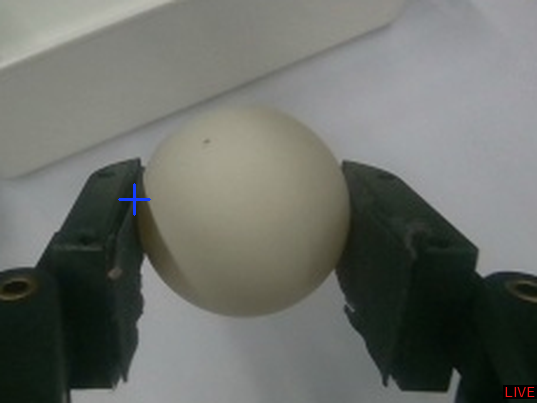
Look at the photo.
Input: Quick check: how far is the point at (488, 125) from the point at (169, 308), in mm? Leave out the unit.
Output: 205
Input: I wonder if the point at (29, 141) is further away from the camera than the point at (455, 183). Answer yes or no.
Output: no
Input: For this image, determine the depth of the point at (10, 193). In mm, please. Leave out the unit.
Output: 255
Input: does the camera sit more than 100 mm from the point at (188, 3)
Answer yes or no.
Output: yes
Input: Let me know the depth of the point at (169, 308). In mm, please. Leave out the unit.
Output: 243
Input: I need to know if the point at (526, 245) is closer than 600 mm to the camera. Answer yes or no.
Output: yes
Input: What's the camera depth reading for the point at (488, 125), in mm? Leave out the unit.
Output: 307
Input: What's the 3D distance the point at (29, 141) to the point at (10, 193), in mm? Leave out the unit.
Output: 42
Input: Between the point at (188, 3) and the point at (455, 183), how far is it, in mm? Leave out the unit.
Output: 172
